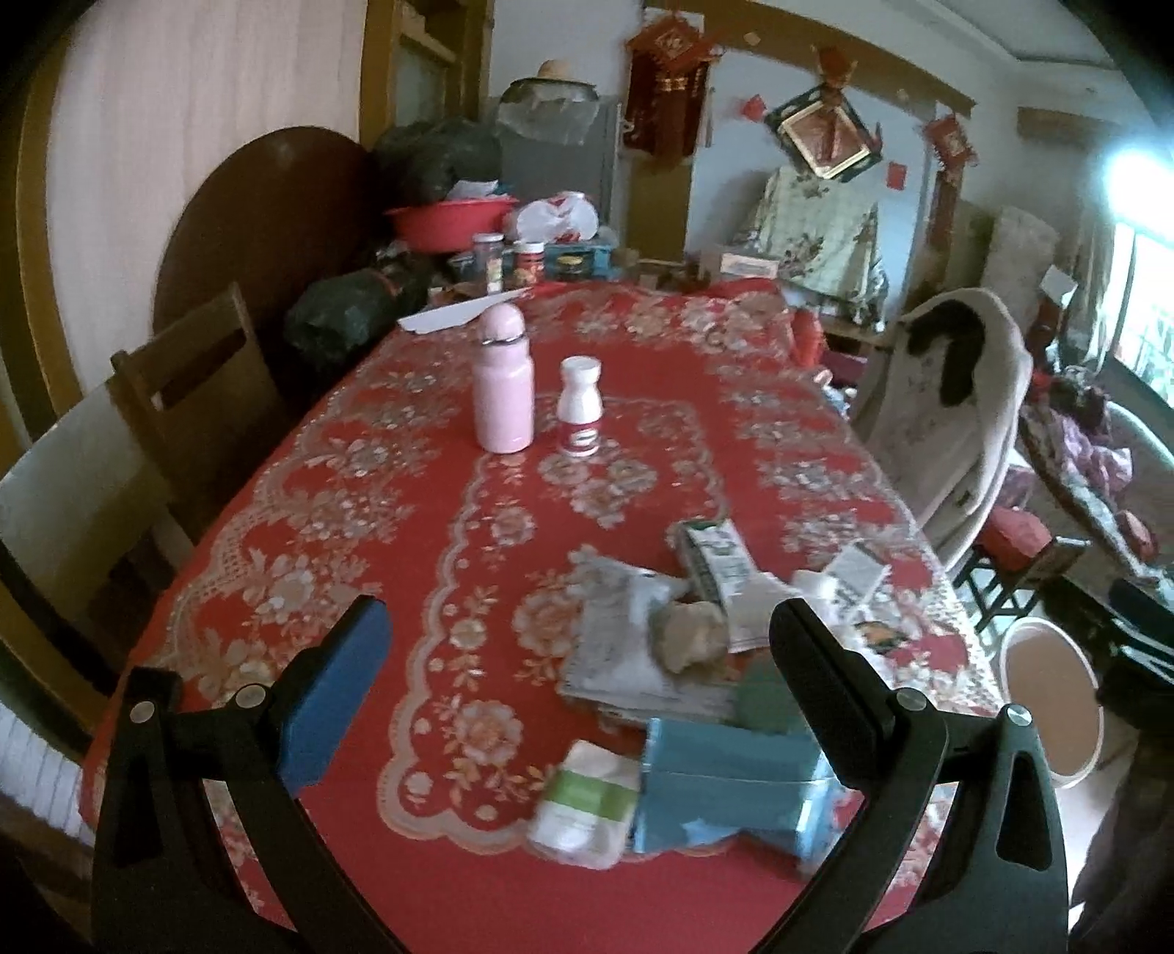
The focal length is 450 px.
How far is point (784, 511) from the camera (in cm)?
45.9
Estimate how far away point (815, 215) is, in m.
2.203
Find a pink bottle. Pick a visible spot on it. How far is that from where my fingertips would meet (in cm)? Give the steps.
Where the fingertips would meet: at (580, 598), depth ≈ 13.1 cm
Pink bottle: at (503, 369), depth ≈ 45.6 cm
Forward = object depth - fingertip depth = 45.6 - 13.1 = 32.5 cm
Right of the fingertips ≈ -8.0 cm
Down from the fingertips ≈ -15.0 cm
Distance = √(forward² + right² + down²) = √(32.5² + (-8.0)² + (-15.0)²) = 36.7 cm
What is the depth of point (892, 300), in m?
2.546
